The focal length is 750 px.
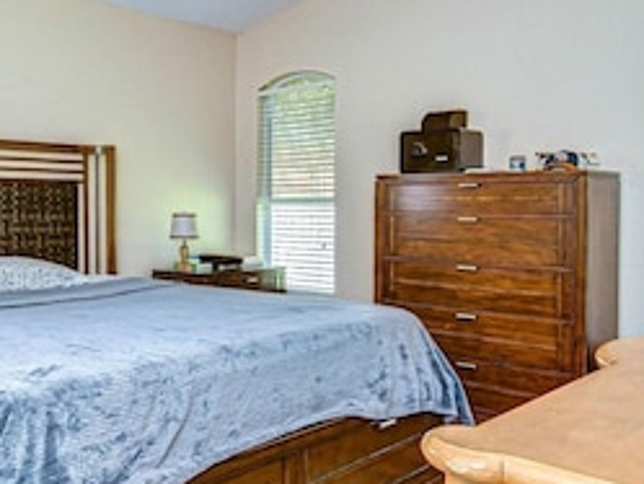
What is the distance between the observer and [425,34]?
4.76 metres

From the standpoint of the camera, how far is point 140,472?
1961 mm

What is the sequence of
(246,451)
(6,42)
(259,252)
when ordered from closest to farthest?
(246,451) < (6,42) < (259,252)

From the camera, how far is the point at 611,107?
14.1 feet

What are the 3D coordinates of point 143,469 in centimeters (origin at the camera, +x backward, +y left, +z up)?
(-197, 47, -60)

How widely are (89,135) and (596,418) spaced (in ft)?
12.7

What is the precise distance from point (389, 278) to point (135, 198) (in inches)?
65.1

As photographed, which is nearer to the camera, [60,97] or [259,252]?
[60,97]

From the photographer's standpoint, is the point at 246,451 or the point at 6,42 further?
the point at 6,42

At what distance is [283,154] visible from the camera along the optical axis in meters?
5.46

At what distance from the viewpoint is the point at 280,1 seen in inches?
202

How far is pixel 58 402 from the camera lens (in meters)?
1.78

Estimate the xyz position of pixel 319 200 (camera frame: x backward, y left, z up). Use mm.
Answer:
(-5263, 55, 291)

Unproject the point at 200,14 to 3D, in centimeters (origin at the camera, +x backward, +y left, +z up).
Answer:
(-499, 83, 156)

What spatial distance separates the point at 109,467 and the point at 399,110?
136 inches

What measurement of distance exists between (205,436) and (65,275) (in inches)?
71.6

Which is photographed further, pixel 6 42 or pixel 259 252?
pixel 259 252

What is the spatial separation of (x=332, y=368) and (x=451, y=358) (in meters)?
1.68

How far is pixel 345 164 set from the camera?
16.8ft

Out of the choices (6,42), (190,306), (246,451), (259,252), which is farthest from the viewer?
(259,252)

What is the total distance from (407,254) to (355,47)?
1.47m

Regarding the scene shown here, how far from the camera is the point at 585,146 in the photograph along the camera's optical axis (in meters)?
4.37

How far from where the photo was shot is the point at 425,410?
3.19 metres
